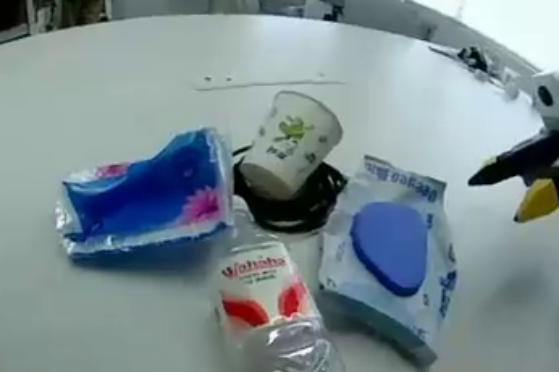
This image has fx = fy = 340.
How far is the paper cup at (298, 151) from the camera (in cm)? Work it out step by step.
Actual span ≈ 5.9 cm
Endpoints: (259, 132), (321, 163)
Span in the image = √((321 − 259)² + (163 − 132)²) = 69 px
Distance = focal length × actual span / span in the image = 340 × 5.9 / 69 = 29.1 cm
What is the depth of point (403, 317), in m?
0.228
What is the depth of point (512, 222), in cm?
35.8
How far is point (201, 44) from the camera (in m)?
0.641
